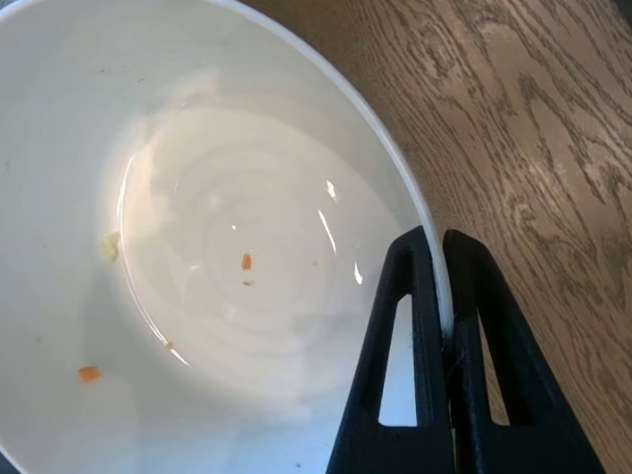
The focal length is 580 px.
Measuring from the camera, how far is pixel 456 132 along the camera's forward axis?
0.603m

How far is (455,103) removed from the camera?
1.970 ft

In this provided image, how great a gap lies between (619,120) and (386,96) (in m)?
0.243

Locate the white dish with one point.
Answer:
[42,168]

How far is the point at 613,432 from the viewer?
1.962 feet

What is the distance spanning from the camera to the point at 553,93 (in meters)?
0.577

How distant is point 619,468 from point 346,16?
0.582 metres

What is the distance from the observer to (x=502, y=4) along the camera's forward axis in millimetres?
580

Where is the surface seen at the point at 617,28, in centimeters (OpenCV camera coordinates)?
(30.4, -21.2, 55.6)

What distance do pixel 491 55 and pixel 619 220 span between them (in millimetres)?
219

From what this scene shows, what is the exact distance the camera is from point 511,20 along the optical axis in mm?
580

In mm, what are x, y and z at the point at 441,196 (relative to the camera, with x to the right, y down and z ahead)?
(135, -42, 609)

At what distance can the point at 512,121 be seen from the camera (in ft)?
1.931

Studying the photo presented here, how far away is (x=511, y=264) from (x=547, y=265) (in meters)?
0.039

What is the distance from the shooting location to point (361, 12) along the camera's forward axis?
2.012 ft
